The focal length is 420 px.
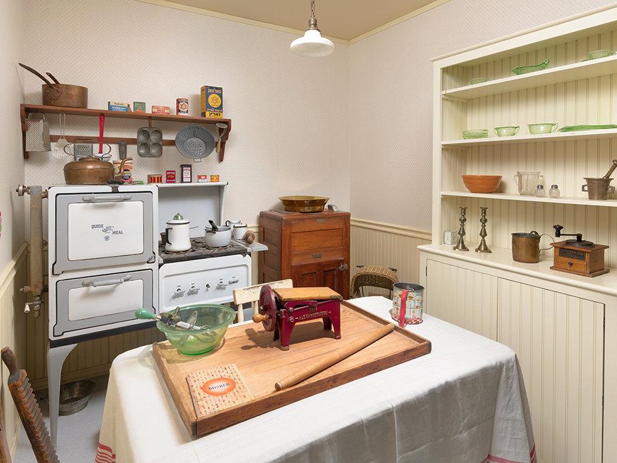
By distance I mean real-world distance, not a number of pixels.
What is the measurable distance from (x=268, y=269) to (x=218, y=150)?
1.12m

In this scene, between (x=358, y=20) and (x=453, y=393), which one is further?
(x=358, y=20)

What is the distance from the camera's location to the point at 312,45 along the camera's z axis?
7.03 ft

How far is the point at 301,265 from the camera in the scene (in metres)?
3.53

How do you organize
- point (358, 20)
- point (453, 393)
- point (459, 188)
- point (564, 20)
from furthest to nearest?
point (358, 20) → point (459, 188) → point (564, 20) → point (453, 393)

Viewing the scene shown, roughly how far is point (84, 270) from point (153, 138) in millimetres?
1247

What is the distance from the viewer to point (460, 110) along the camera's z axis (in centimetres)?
297

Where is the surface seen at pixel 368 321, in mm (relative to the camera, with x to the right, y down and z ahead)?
(250, 379, 1742)

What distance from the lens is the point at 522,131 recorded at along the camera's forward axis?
8.89ft

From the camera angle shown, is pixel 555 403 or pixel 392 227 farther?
pixel 392 227

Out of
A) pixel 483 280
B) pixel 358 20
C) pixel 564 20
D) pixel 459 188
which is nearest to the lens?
pixel 564 20

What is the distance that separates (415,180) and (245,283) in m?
1.71

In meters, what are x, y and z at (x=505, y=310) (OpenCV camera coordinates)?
(1.13, 0.45, 2.36)

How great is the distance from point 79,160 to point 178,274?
908 millimetres

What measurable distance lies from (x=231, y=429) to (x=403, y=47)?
11.5 feet

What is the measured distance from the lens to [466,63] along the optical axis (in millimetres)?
2764

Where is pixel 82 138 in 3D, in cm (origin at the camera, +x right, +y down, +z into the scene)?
(-163, -67, 302)

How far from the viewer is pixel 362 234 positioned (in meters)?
4.29

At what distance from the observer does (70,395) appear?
2.88 meters

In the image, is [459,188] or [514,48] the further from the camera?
[459,188]

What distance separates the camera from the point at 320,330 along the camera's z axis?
164 centimetres

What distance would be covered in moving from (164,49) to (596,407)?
3.67 m

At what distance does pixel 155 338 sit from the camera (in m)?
3.36
